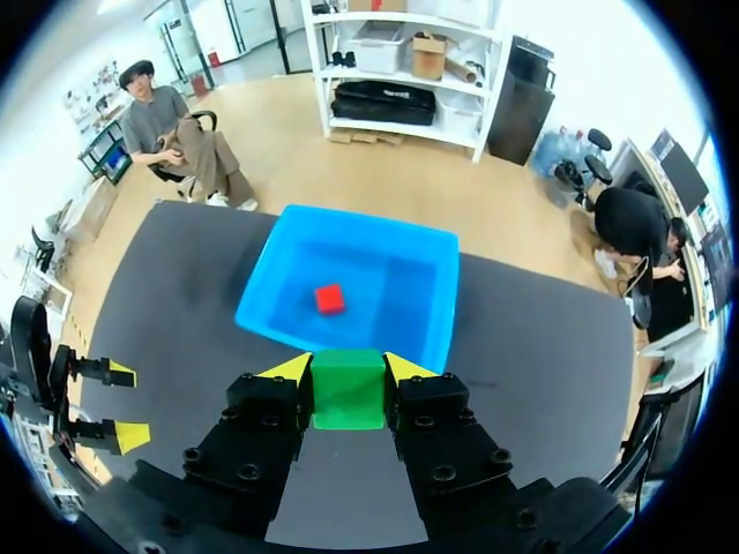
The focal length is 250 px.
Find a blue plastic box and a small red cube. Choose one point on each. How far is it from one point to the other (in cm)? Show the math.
Blue plastic box: at (394, 268), depth: about 33.5 cm
Small red cube: at (329, 299), depth: about 29.0 cm
Difference in the image plane: about 9.2 cm
Depth difference = 33.5 - 29.0 = 4.5 cm
Total distance = sqrt(difference in the image plane^2 + depth difference^2) = sqrt(9.2^2 + 4.5^2) = 10.2 cm
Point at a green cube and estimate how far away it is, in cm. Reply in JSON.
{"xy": [348, 375], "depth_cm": 9.4}
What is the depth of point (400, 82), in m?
1.391
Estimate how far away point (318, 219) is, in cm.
30.9
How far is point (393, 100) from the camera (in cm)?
131.2
